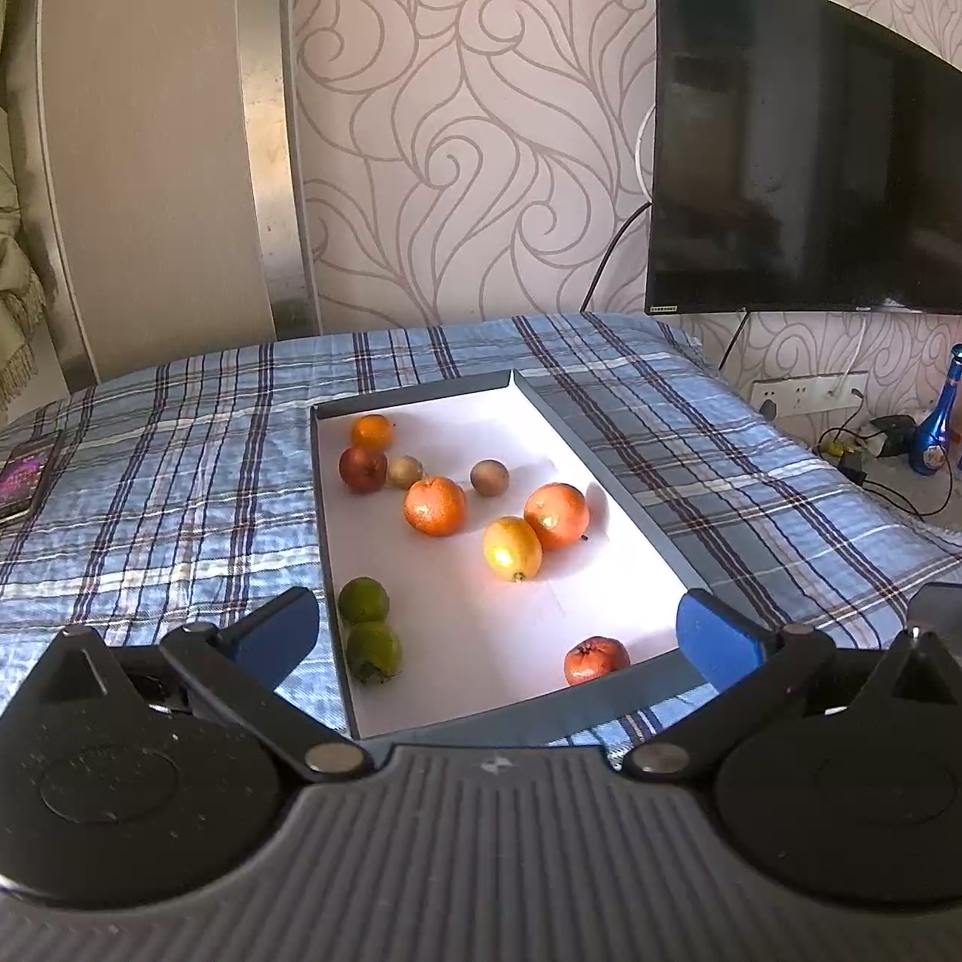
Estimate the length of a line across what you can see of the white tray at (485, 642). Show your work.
Real span ≈ 19.3 cm
Edge pixels: (327, 575), (640, 509)
Apparent span = √((640 - 327)² + (575 - 509)²) = 320 px
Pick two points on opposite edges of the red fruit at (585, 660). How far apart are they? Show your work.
Real span ≈ 2.9 cm
Edge pixels: (564, 668), (624, 646)
Apparent span = √((624 - 564)² + (668 - 646)²) = 64 px
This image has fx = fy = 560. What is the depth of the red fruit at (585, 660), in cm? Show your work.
Distance from the camera = focal length × real span / apparent span = 560 × 2.9 / 64 = 25.4 cm
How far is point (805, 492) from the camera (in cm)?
37.6
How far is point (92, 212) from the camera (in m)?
0.519
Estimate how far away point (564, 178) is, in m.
0.707
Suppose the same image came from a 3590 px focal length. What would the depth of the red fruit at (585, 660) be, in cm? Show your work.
Distance from the camera = focal length × real span / apparent span = 3590 × 2.9 / 64 = 162.7 cm
